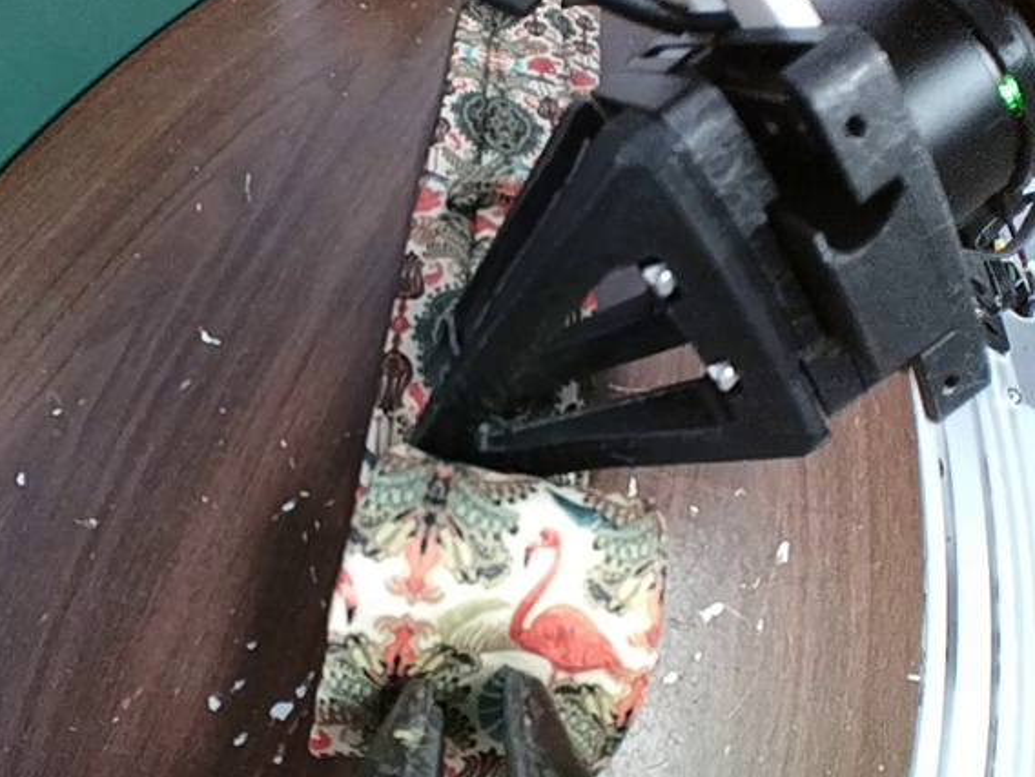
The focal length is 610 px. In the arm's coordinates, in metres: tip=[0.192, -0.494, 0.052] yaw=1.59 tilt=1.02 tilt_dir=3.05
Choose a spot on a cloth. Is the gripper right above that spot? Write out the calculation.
Cloth: at (478, 571)
Going straight down, the gripper lands at: (443, 711)
Gap right in the image ~ -0.003 m
Gap up in the image ~ 0.018 m
Image right, in the arm's axes = (cos(yaw), sin(yaw)) = (cos(1.59), sin(1.59)) = (-0.019, 1.000)
Image up, in the arm's axes = (-sin(yaw), cos(yaw)) = (-1.000, -0.019)
Move = gap right * image right + gap up * image up = -0.003 * (-0.019, 1.000) + 0.018 * (-1.000, -0.019) = (-0.018, -0.003) m
Target = tip + move = (0.192, -0.494) + (-0.018, -0.003) = (0.174, -0.497) m
Distance to move = sqrt((-0.018)**2 + (-0.003)**2) = 0.018 m
Lined up (within 0.02 m)? 0.018 < 0.02, so yes
